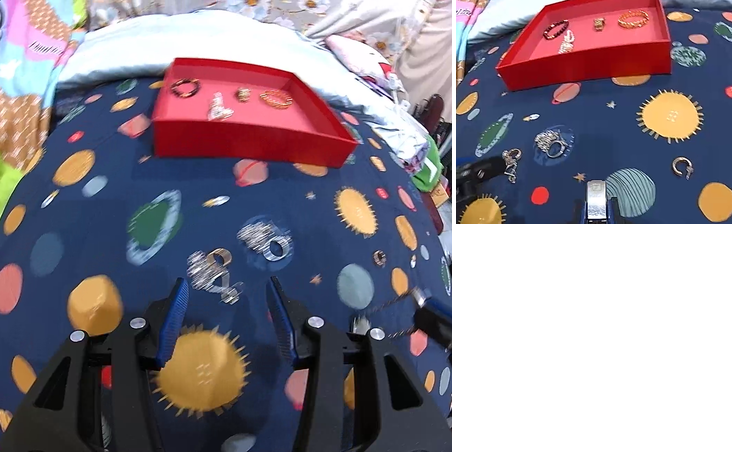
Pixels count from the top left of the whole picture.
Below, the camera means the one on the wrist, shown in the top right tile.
Q1. Estimate the camera's range to the spot at column 693, row 143.
1) 8.2 inches
2) 5.1 inches
3) 13.4 inches
4) 3.1 inches
A1. 1)

Q2. Measure the straight-line distance from the space-print cloth at column 708, row 130 to the spot at column 655, row 34.
1) 8.1 inches
2) 17.5 inches
A2. 1)

Q3. How far does the space-print cloth at column 708, row 130 lie from the point of view of this shot?
1) 2.7 inches
2) 8.5 inches
3) 4.8 inches
A3. 2)

